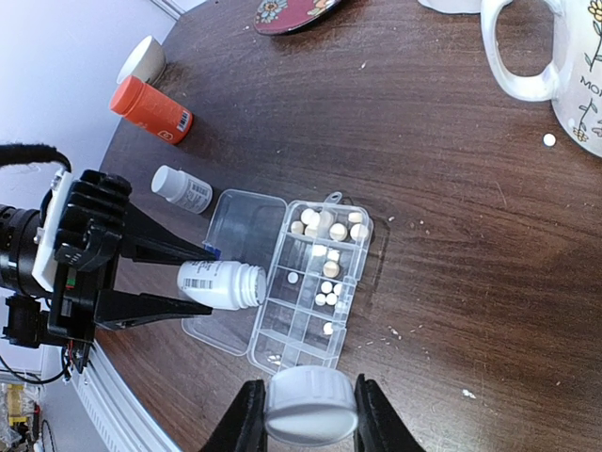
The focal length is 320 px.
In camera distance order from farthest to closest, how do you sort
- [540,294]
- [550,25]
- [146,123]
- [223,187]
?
[146,123]
[223,187]
[550,25]
[540,294]

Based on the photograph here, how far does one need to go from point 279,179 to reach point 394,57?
15.1 cm

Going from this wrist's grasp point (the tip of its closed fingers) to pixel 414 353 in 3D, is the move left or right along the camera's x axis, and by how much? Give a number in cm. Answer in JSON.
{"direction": "right", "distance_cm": 6.5}

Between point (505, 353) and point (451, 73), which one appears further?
point (451, 73)

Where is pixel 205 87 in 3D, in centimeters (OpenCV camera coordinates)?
(-14.4, -19.6, 41.6)

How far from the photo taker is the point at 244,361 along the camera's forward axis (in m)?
0.243

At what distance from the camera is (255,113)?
0.328m

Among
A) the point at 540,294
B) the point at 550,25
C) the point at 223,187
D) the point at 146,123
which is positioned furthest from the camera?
the point at 146,123

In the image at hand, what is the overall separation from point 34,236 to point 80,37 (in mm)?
680

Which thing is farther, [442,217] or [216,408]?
[216,408]

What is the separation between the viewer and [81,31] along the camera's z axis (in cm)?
51.9

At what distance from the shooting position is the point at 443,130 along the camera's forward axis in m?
0.208

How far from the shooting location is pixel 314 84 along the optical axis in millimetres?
293

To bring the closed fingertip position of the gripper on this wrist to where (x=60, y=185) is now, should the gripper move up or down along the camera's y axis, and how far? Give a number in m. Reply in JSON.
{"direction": "up", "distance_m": 0.071}

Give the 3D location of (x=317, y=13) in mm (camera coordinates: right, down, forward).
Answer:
(13, -238, 309)

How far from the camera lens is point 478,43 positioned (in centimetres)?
20.8

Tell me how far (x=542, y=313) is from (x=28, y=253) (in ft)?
0.993

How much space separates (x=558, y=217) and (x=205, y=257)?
23.0 centimetres

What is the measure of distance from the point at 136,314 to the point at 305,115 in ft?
0.721

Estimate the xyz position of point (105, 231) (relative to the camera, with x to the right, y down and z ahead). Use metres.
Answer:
(-0.074, 0.003, 0.102)

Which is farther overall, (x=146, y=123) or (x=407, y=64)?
(x=146, y=123)

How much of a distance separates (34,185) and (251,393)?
0.740 metres

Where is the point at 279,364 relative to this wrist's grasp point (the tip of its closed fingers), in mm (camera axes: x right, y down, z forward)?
(-21, 51, 130)

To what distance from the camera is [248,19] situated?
423 mm

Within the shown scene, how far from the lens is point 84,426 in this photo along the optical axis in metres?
0.369

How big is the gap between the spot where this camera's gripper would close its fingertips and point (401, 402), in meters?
0.113

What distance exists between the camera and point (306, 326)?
0.220 meters
